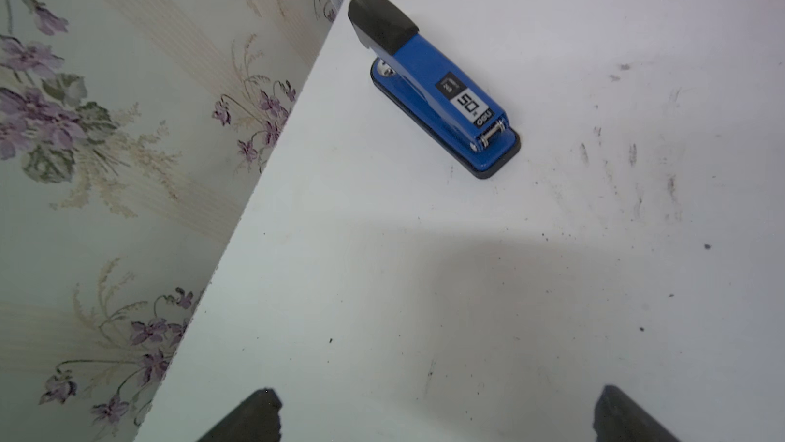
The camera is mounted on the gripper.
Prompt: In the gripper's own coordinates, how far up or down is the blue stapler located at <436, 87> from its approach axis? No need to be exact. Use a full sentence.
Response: The TCP, moving up or down in the tool frame to center on the blue stapler located at <436, 87>, needs to go 7 cm up.

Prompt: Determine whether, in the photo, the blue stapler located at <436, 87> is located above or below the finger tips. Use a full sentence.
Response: The blue stapler located at <436, 87> appears above the finger tips in the photo.

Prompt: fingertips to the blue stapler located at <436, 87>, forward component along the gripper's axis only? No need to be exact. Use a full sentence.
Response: Along the gripper's pointing direction, the blue stapler located at <436, 87> lies ahead of the fingertips by 15 cm.

